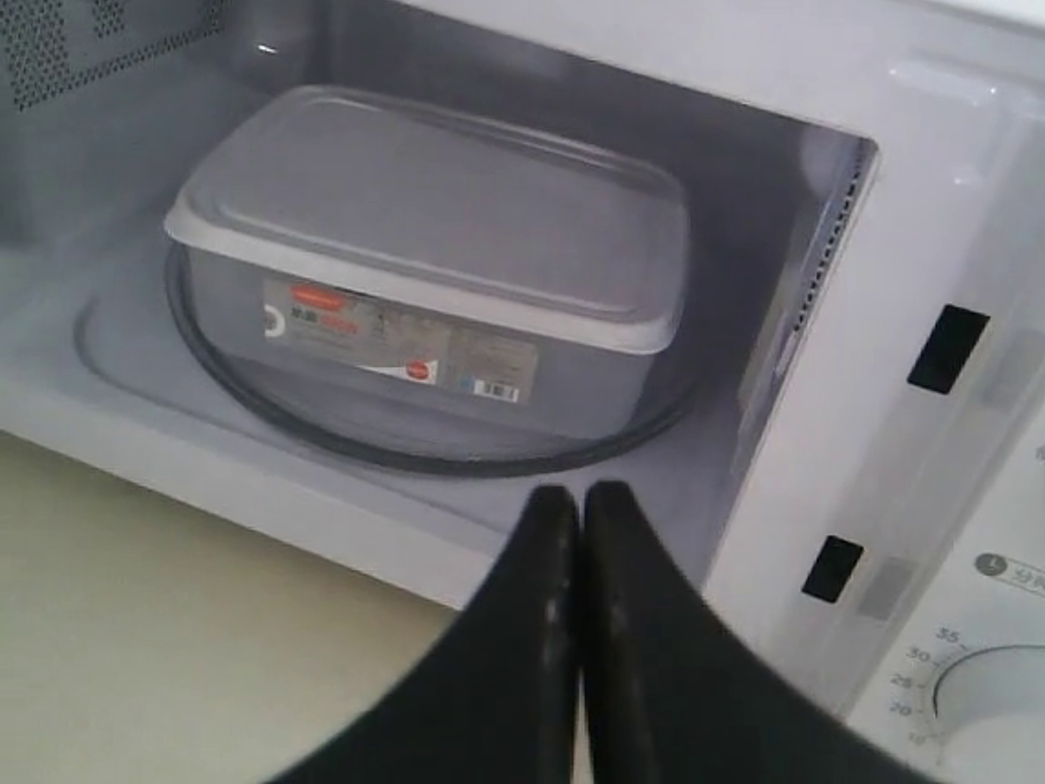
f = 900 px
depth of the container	12.9 inches
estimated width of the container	7.3 inches
